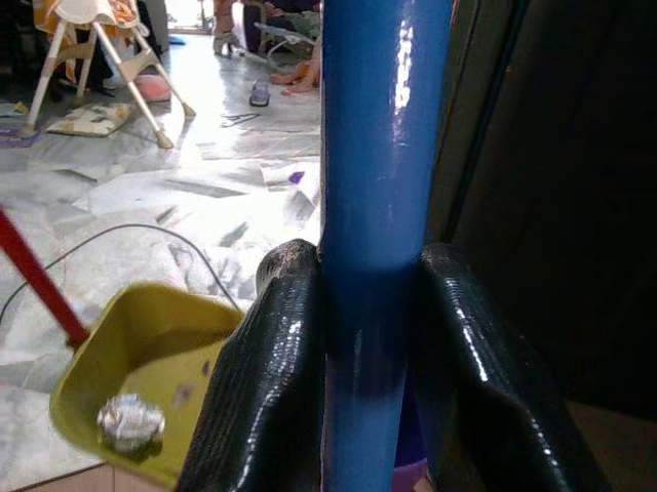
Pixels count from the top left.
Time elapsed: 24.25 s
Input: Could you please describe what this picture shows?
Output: Two black gripper fingers hold a shiny blue pole in front of a yellowish-green dustpan with a crumpled silvery item in it, with a high chair and a person's bare feet in the background of a room with a shiny floor.
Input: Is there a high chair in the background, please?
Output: Yes, there is.
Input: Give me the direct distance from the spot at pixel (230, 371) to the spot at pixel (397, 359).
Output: 42 millimeters
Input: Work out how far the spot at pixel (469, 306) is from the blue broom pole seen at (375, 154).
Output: 30 millimeters
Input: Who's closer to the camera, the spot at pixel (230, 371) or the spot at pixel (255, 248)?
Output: The spot at pixel (230, 371)
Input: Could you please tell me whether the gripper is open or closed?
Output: The gripper is closed around a blue pole.
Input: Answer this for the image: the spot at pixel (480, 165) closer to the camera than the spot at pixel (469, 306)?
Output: No
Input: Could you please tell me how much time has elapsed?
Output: 24.25 s
